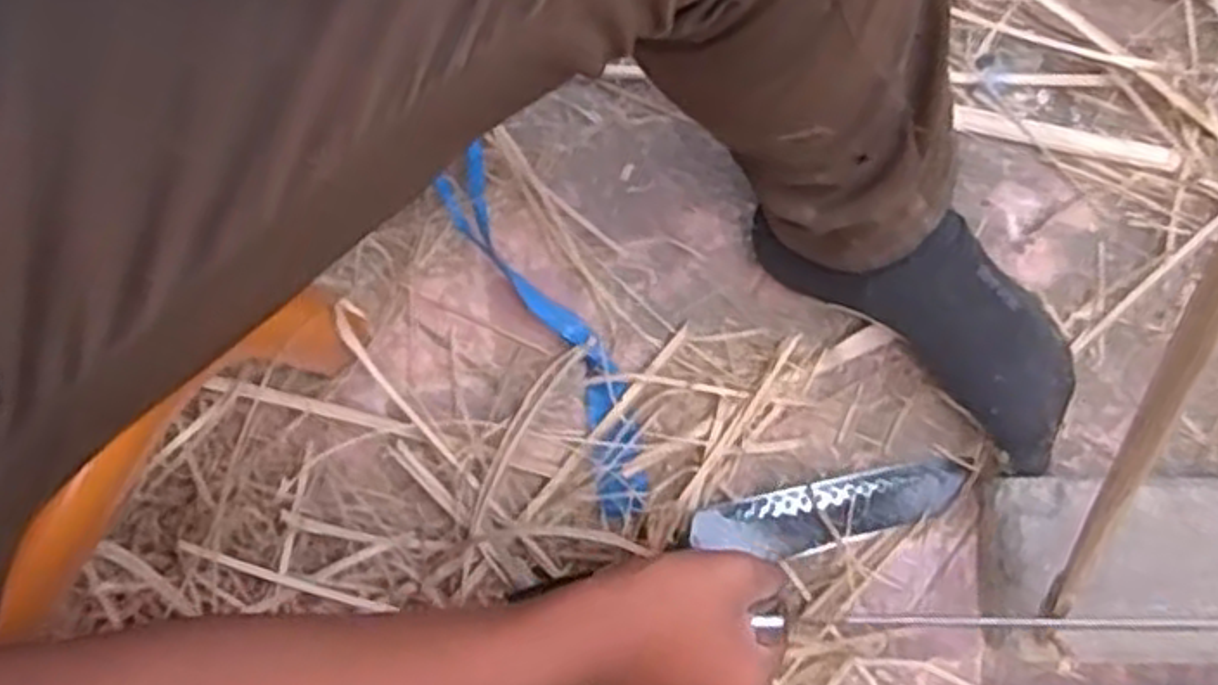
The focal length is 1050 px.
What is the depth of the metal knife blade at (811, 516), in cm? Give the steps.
Opposite edges: (684, 544), (969, 476)
Actual span ≈ 18.3 cm
Span in the image = sqrt((969 - 684)^2 + (544 - 476)^2) = 293 px
Depth = focal length * actual span / span in the image = 1050 * 18.3 / 293 = 65.6 cm
